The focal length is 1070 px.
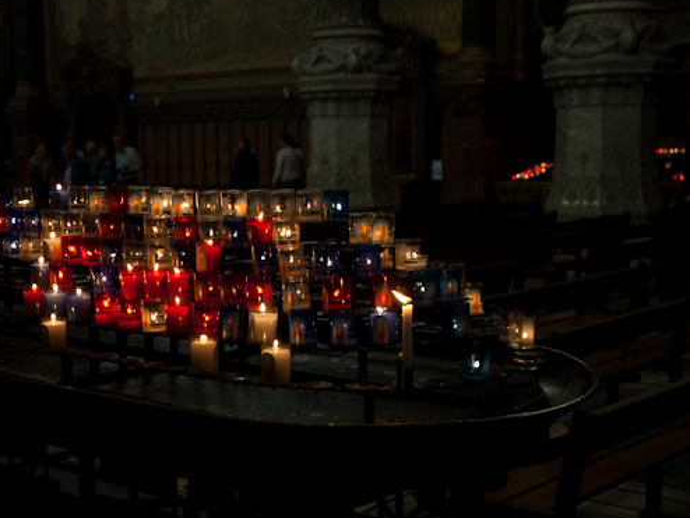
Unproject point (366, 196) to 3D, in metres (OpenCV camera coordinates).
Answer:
(0.23, -0.67, 11.44)

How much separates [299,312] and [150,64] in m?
19.1

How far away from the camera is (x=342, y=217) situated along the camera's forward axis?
4.60 m

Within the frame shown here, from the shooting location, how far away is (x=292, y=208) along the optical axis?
4.32m

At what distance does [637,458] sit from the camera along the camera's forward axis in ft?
12.9

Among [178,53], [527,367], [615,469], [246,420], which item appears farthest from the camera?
[178,53]

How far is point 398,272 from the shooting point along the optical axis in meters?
3.83

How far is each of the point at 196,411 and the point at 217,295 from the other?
0.71 metres

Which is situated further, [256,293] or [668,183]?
[668,183]

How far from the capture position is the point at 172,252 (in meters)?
3.93

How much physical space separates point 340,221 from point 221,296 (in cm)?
137

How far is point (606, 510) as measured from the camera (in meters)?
4.78

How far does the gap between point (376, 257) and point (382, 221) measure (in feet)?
2.16

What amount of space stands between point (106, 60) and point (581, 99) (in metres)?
13.4

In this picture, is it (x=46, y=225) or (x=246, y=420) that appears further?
(x=46, y=225)

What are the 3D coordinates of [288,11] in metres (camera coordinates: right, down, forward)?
(-1.02, -4.44, 19.31)

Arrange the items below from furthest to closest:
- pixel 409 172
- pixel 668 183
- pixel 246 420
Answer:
pixel 409 172 > pixel 668 183 > pixel 246 420

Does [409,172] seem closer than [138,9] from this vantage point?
Yes

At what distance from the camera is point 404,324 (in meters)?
2.82

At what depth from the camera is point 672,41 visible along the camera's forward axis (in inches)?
409

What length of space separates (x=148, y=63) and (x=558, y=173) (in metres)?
12.6

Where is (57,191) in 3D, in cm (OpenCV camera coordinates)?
(-150, -35, 551)

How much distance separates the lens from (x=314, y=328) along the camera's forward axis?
3.24 meters
